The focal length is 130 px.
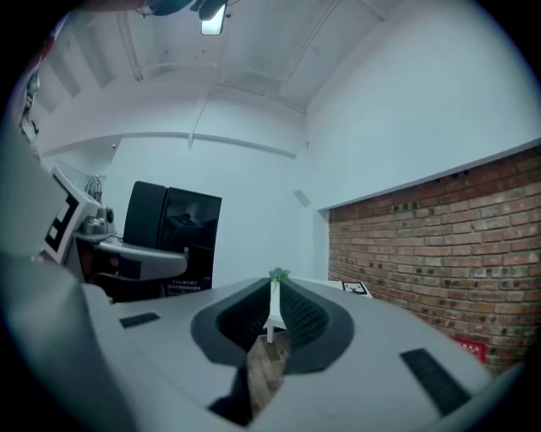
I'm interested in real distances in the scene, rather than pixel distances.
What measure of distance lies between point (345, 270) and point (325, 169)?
1.052 metres

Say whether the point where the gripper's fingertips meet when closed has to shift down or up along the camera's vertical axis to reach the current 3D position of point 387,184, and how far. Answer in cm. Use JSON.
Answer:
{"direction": "up", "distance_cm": 23.2}

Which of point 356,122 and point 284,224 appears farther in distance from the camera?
point 284,224

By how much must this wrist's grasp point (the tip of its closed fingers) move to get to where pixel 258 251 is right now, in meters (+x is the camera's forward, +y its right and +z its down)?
(1.132, -0.147, 0.341)

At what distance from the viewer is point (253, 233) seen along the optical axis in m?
1.256

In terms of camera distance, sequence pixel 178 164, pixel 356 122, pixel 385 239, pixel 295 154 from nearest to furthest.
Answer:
pixel 385 239 → pixel 356 122 → pixel 178 164 → pixel 295 154

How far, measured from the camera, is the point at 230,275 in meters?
1.107

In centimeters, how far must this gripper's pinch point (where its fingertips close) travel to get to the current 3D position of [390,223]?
104.8

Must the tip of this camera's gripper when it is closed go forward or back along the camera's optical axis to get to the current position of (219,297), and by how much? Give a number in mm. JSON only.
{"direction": "back", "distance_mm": 41}

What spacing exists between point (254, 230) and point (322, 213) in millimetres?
774

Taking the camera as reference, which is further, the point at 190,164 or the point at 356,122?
the point at 190,164

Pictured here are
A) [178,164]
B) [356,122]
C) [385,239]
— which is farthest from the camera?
[178,164]

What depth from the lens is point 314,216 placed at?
135.4 centimetres

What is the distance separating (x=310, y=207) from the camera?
4.632 feet

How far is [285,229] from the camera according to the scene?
4.524ft

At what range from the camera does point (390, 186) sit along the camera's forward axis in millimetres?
632

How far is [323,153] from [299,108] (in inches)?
44.35

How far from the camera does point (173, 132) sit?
1.093 meters

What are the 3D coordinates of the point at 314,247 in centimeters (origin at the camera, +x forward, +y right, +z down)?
(128.5, 42.9, 38.0)

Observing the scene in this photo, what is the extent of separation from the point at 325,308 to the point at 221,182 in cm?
135.9

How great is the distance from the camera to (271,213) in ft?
4.469

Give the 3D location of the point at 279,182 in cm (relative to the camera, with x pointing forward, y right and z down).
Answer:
(145.9, 6.8, -34.3)

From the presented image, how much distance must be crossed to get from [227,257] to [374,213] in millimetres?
1339

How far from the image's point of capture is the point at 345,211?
1.168 m

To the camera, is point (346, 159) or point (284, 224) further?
point (284, 224)

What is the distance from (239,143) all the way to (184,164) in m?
0.662

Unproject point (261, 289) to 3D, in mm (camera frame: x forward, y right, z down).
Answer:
(85, -9, 58)
